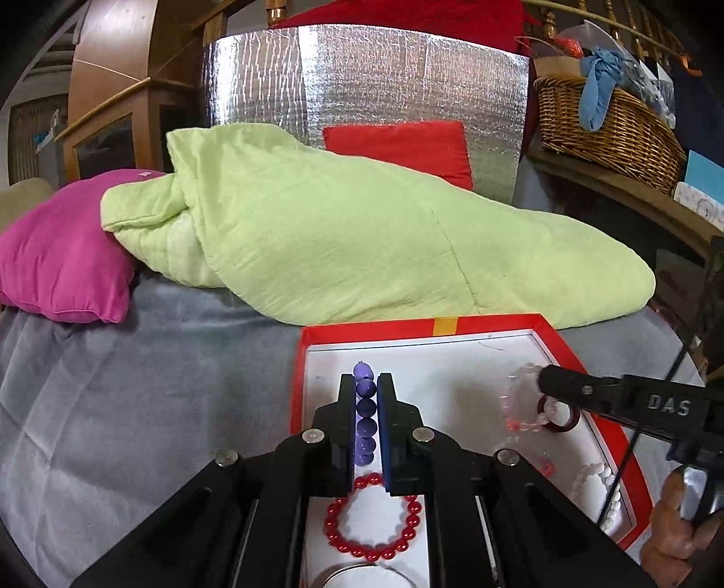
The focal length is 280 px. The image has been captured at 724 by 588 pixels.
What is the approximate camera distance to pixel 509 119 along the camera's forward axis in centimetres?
62.5

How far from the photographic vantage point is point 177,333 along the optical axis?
0.300 meters

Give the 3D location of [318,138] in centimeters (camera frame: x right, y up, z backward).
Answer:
(-12.5, 50.3, -69.4)

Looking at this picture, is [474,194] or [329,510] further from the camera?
[474,194]

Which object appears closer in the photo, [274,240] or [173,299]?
[274,240]

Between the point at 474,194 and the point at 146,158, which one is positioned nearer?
the point at 474,194

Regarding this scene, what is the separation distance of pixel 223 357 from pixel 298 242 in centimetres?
14.3

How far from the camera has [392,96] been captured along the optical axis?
2.054 feet

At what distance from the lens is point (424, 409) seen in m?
0.214

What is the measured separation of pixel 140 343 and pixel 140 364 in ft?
0.150

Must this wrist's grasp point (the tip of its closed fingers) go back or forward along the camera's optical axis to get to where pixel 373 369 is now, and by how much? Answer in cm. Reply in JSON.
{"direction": "forward", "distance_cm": 11.9}

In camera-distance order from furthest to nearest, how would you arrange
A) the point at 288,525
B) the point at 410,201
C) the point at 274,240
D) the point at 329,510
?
1. the point at 410,201
2. the point at 274,240
3. the point at 329,510
4. the point at 288,525

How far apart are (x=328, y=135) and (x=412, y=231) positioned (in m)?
0.607

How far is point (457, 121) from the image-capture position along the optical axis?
665mm

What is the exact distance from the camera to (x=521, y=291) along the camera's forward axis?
288 mm

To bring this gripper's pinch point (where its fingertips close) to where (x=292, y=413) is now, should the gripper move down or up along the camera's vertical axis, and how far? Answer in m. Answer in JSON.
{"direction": "down", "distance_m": 0.038}

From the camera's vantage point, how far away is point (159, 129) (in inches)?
18.23

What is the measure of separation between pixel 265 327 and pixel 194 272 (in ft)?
0.341

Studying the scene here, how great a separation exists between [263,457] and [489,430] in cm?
18.6

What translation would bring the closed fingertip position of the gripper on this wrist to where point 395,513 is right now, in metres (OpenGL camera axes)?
(0.023, -0.099, -0.016)

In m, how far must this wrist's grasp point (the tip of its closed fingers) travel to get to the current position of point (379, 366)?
0.124

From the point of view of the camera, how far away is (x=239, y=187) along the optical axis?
0.797 feet

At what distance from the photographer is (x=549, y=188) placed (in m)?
0.795

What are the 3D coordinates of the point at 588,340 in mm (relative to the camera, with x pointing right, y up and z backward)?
(309, -41, -284)

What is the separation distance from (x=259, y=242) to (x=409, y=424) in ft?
0.702

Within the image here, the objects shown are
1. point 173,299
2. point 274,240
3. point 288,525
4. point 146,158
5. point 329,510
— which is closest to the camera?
point 288,525

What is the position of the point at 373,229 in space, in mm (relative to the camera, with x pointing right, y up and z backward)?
(11, 77, -257)
